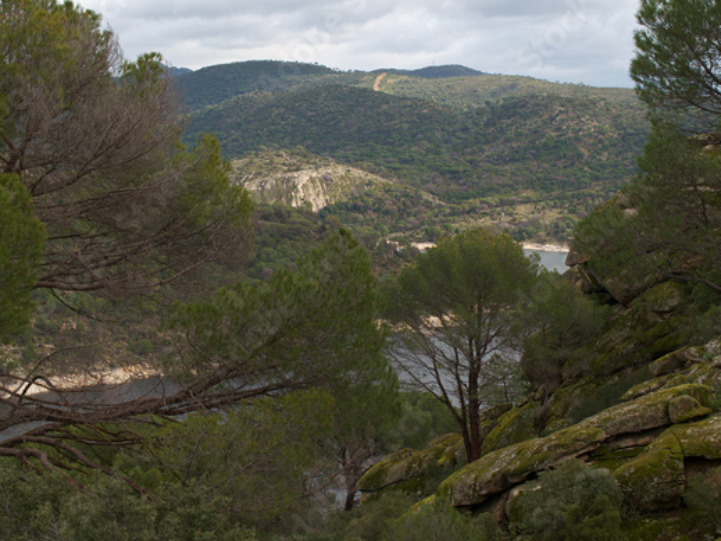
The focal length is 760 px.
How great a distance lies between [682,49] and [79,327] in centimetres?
765

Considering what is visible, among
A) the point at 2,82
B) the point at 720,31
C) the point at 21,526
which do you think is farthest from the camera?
the point at 2,82

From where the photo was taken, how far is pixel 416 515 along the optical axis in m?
10.3

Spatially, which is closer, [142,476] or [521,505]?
[142,476]

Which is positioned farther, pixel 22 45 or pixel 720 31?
pixel 22 45

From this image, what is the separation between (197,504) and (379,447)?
25727 mm

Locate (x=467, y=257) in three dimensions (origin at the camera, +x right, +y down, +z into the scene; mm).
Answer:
(2915, -320, 20359)

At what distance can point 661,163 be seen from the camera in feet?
23.5

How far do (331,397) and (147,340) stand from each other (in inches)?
95.3

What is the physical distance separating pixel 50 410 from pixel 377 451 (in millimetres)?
24190

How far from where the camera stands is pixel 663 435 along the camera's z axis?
41.3 feet

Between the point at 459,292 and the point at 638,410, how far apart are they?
7652 mm

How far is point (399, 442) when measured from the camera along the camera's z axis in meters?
29.3

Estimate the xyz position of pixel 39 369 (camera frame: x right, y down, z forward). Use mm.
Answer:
(-3474, 1089, 8589)

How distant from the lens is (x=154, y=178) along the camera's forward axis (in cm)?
954

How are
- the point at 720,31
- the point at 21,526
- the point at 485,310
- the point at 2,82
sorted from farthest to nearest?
the point at 485,310, the point at 2,82, the point at 720,31, the point at 21,526

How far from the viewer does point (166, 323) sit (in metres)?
8.62

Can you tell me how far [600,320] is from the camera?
22.0 metres

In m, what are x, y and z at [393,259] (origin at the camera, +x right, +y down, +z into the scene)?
(2.41, -0.72, 52.48)

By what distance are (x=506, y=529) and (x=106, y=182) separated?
9.09 m

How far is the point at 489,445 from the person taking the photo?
853 inches

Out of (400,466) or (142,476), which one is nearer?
(142,476)

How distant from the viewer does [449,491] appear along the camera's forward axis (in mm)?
15461
